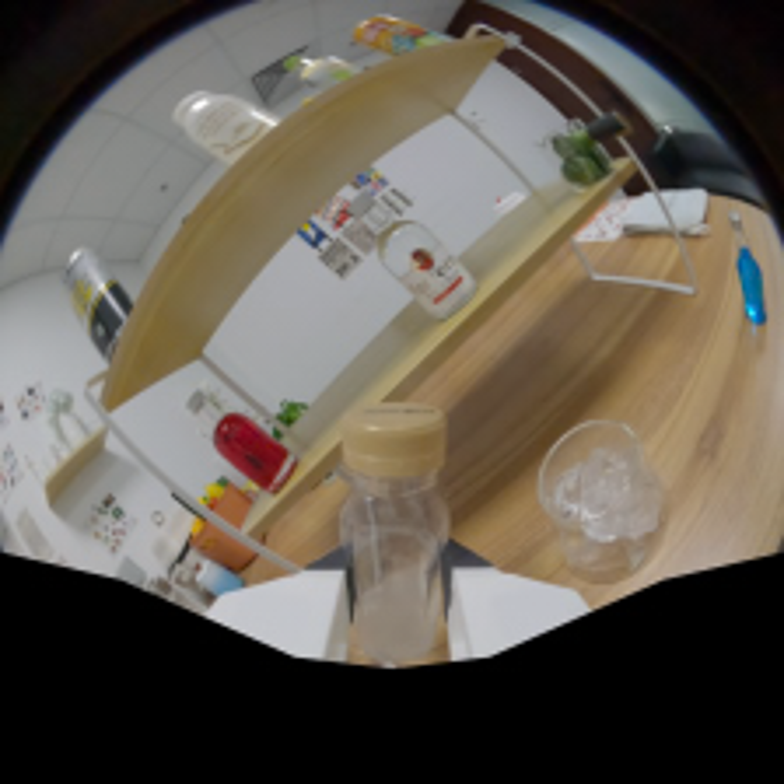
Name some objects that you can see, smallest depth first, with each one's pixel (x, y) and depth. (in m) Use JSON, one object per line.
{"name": "clear glass of ice", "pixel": [603, 498], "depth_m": 0.130}
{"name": "clear bottle with white label", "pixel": [411, 253], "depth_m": 0.169}
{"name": "wooden shelf", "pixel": [544, 222], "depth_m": 0.183}
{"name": "red liquid bottle", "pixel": [243, 442], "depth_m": 0.203}
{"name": "small green plant", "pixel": [288, 414], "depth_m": 1.391}

